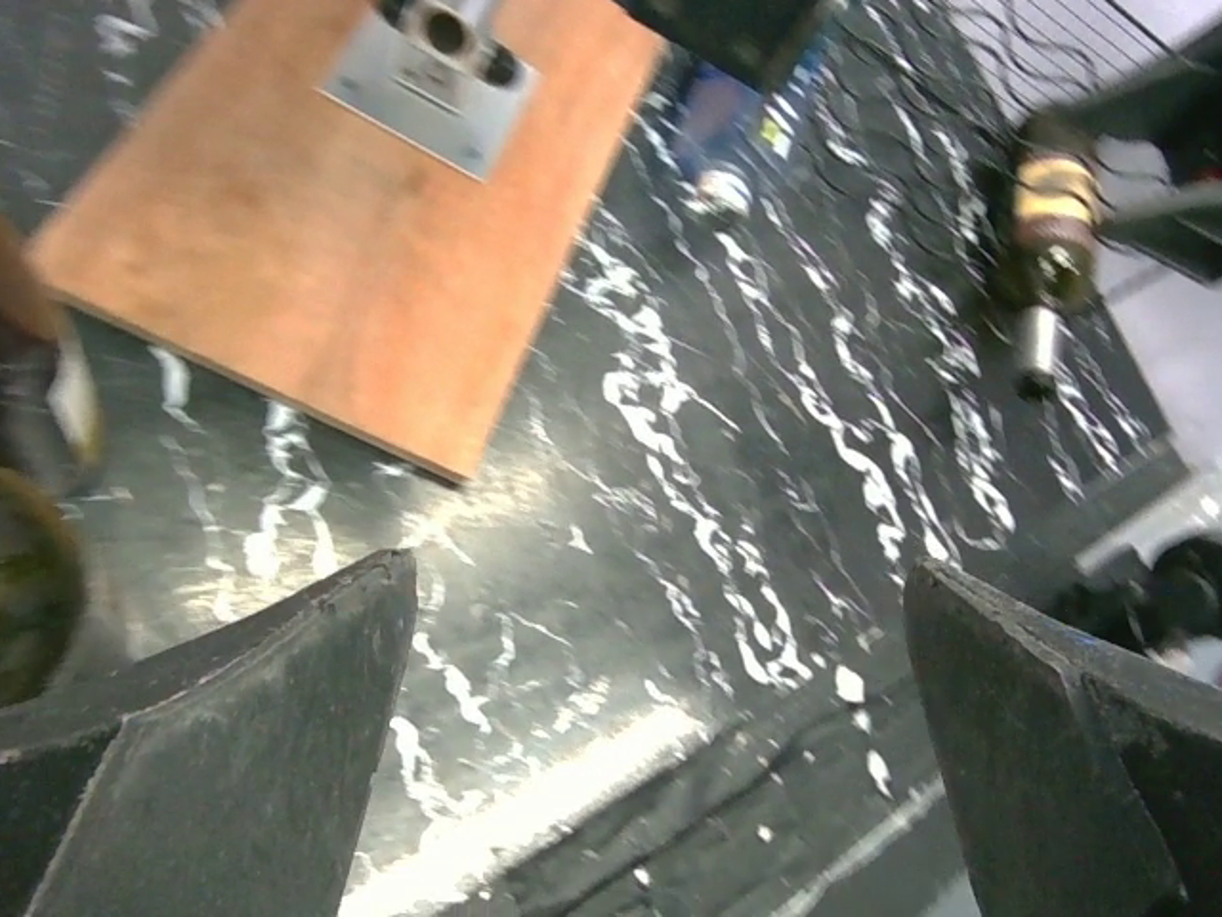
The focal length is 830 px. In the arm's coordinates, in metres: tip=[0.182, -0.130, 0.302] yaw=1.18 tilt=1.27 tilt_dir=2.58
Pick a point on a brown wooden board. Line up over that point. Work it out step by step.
Brown wooden board: at (337, 268)
Going straight down, the gripper lands at: (372, 688)
Error right in the image ≈ -0.045 m
Error up in the image ≈ 0.210 m
Image right, in the arm's axes = (cos(yaw), sin(yaw)) = (cos(1.18), sin(1.18)) = (0.381, 0.925)
Image up, in the arm's axes = (-sin(yaw), cos(yaw)) = (-0.925, 0.381)
Move = error right × image right + error up × image up = -0.045 × (0.381, 0.925) + 0.210 × (-0.925, 0.381) = (-0.211, 0.038) m
New position = tip + move = (0.182, -0.130) + (-0.211, 0.038) = (-0.029, -0.092) m
Length of the move = √((-0.211)² + 0.038²) = 0.214 m
Lined up already (within 0.02 m)? 0.214 ≥ 0.02, so no
